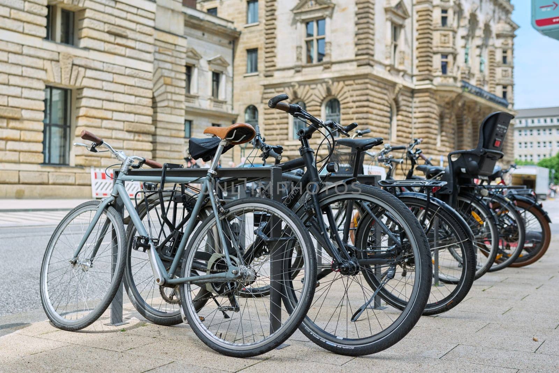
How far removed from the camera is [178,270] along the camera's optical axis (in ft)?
11.8

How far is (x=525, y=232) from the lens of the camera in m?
6.59

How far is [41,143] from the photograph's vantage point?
21453mm

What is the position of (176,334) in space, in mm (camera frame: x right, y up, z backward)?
(-617, -890, -3633)

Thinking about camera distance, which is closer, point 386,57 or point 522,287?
point 522,287

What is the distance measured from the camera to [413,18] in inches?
1586

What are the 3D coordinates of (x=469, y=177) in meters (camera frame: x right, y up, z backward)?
(1.72, 0.08, -5.47)

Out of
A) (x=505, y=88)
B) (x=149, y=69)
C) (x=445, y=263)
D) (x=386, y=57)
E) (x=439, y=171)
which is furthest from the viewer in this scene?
(x=505, y=88)

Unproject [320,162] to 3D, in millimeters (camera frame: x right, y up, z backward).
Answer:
(256, 151, -3734)

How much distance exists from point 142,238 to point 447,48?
135 feet

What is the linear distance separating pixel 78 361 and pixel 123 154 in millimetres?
1425

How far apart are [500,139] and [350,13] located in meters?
31.4

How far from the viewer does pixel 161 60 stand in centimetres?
2736

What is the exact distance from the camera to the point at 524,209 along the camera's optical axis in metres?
6.93

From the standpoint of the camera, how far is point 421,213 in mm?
4371

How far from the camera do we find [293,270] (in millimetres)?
3215

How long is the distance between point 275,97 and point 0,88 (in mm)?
19413

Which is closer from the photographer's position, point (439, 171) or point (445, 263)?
point (445, 263)

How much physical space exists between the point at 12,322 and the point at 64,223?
0.76 metres

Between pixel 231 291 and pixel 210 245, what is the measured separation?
282mm

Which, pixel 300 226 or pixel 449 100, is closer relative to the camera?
pixel 300 226

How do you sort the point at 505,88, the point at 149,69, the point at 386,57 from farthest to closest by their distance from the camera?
the point at 505,88 > the point at 386,57 > the point at 149,69

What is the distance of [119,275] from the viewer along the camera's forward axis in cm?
354
